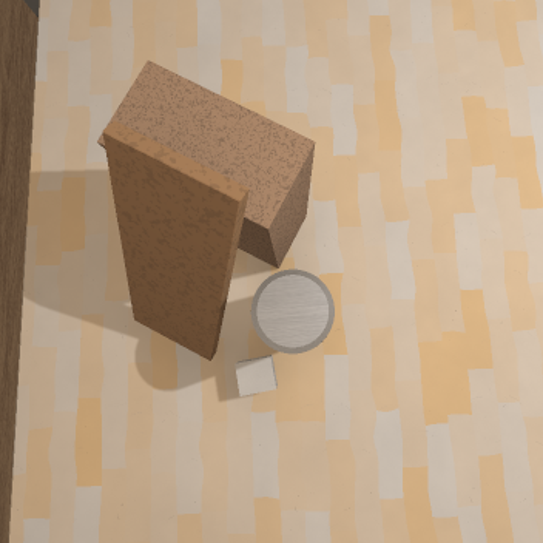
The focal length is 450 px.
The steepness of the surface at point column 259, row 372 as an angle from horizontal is 0°.
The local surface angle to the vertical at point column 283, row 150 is 90°.
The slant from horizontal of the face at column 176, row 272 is 63°.
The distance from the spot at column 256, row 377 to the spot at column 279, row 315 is 11.9 centimeters.
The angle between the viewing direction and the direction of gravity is 7°.
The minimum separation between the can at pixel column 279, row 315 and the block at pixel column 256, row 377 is 1.3 centimeters.
